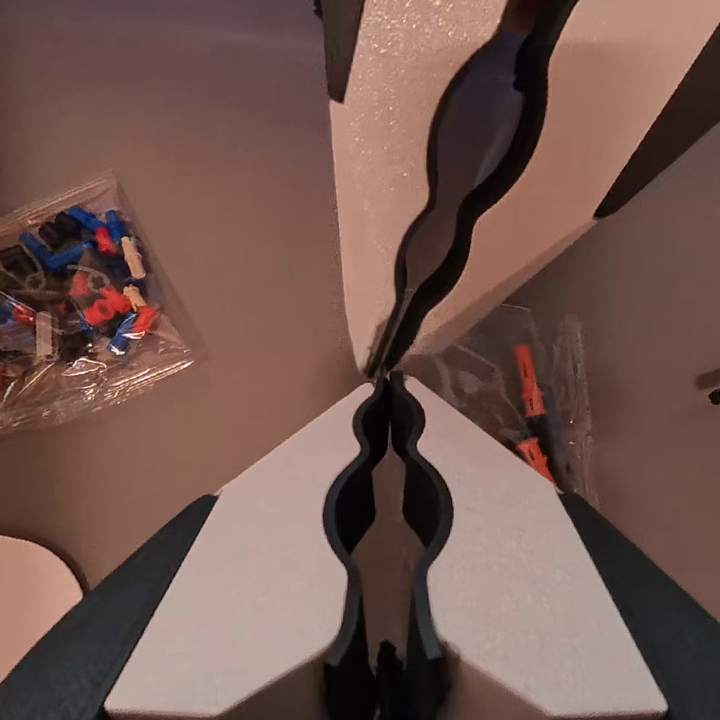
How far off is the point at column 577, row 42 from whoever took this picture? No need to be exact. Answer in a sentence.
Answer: The point at column 577, row 42 sits 11 cm from the camera.
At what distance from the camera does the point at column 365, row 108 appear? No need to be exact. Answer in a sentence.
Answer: In this image, the depth of the point at column 365, row 108 is roughly 12 cm.
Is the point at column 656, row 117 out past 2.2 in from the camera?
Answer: Yep.
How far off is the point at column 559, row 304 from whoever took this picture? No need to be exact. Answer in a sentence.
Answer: Along the camera's viewing axis, the point at column 559, row 304 is 21 cm out.
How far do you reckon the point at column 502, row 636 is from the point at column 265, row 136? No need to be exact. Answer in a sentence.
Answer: Taking depth into account, the point at column 502, row 636 and the point at column 265, row 136 are 22 cm apart.
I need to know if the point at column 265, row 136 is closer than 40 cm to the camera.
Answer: Yep.
